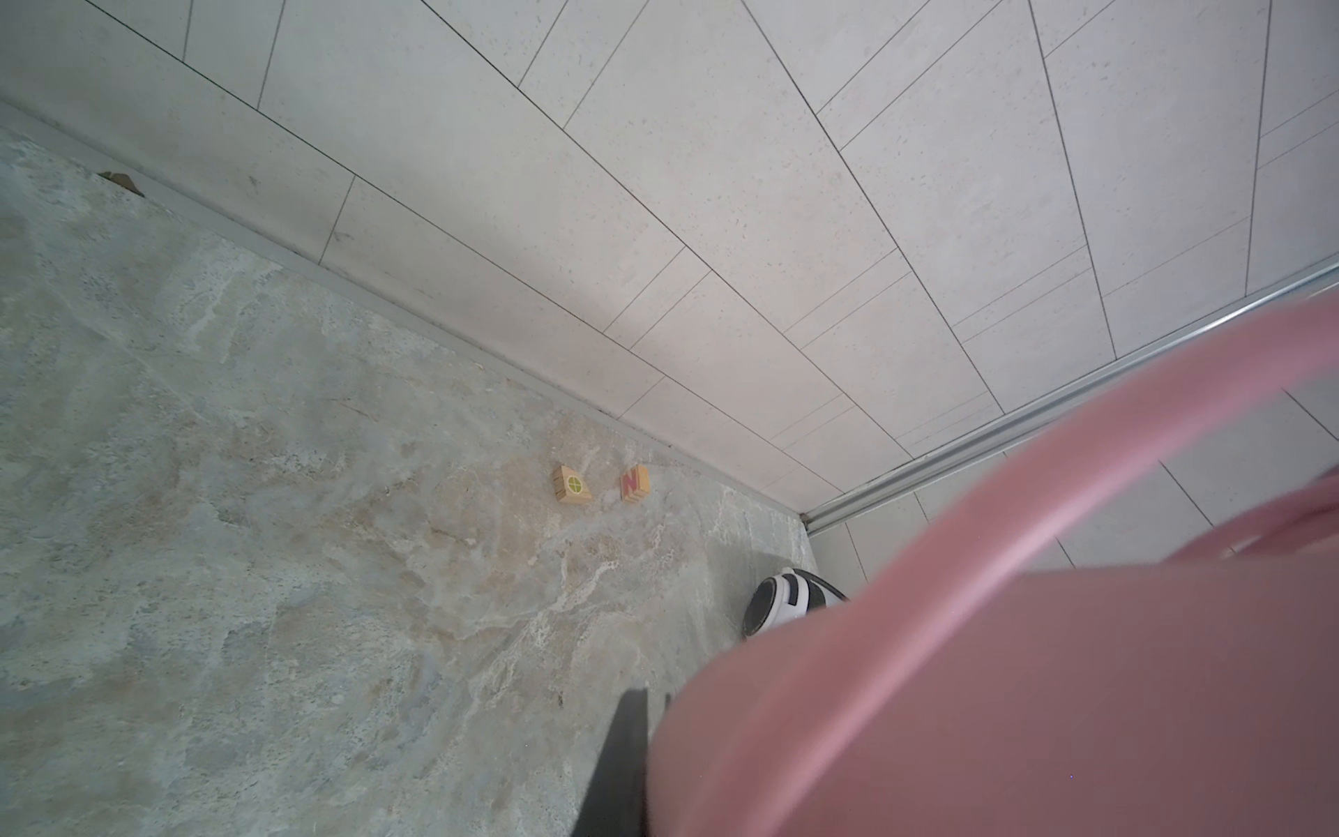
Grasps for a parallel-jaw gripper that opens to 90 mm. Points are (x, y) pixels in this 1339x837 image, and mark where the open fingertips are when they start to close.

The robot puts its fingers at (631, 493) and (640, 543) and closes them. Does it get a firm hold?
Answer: No

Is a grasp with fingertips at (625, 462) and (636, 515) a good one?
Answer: Yes

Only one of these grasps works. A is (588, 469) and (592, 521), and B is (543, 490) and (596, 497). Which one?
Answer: B

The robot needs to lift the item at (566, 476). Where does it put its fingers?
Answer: [[551, 459], [589, 515]]

